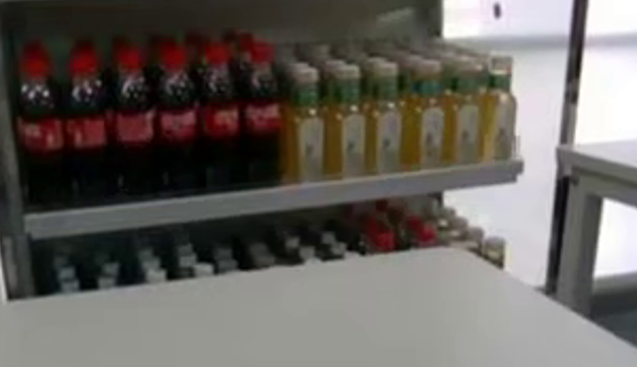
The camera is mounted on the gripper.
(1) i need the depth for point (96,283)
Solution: Depth: 1.222 meters.
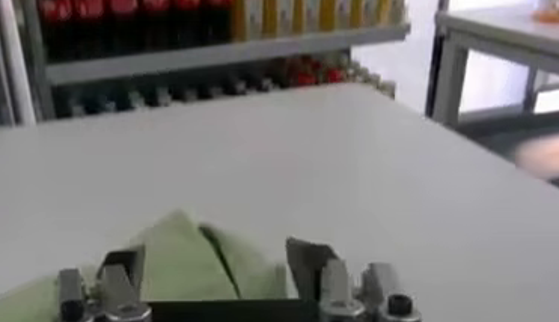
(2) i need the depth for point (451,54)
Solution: Depth: 1.165 meters.
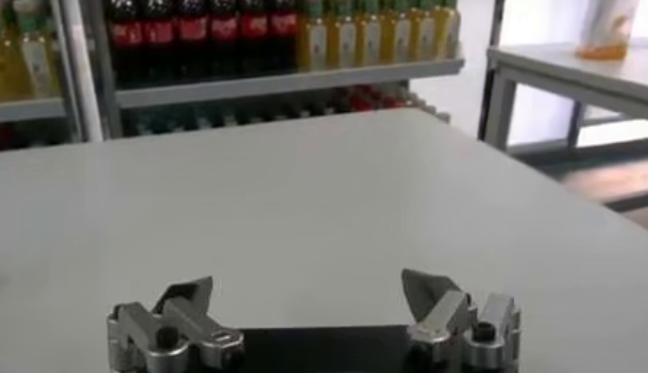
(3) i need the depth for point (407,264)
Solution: Depth: 0.347 meters.
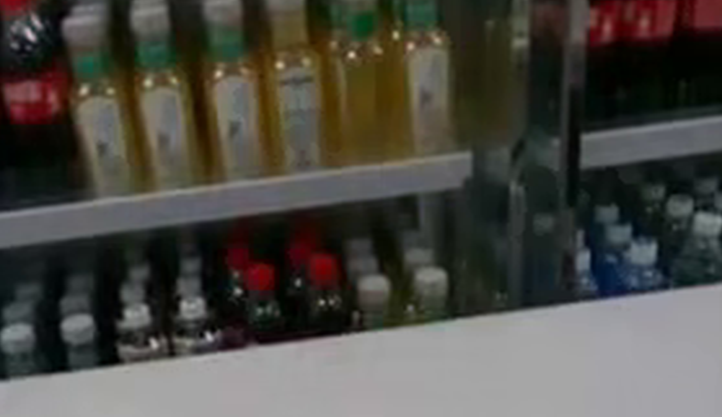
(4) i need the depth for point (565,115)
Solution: Depth: 0.912 meters.
